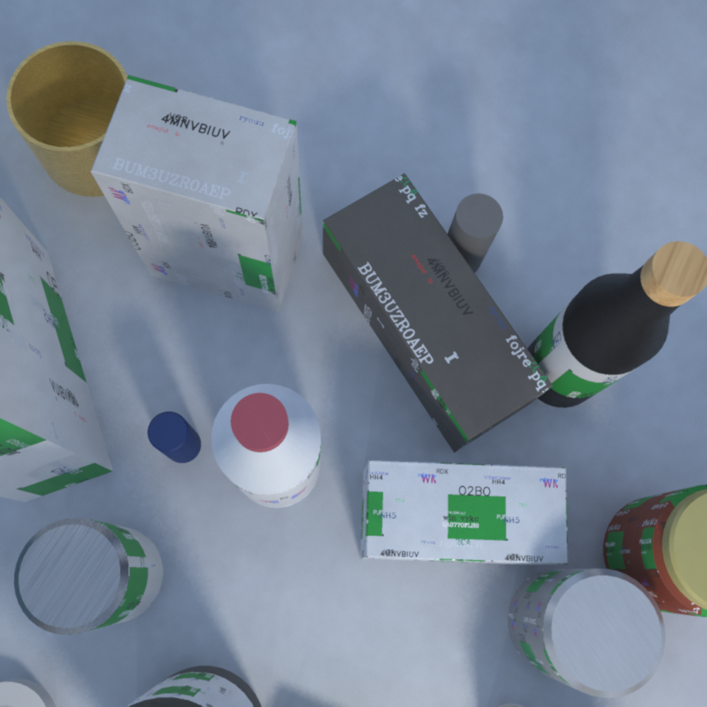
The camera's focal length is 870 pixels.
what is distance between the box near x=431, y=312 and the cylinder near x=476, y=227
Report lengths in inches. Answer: approximately 2.6 inches
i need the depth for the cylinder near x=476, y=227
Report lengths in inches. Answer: approximately 23.8 inches
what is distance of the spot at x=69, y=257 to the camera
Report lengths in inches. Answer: approximately 26.6 inches
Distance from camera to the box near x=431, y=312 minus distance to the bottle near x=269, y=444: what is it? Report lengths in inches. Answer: approximately 5.9 inches
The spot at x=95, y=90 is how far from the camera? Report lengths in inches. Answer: approximately 27.4 inches
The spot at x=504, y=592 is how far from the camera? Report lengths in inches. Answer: approximately 24.7 inches
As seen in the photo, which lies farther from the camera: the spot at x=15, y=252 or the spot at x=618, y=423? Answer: the spot at x=618, y=423
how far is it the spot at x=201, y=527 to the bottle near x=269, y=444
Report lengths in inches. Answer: approximately 8.1 inches
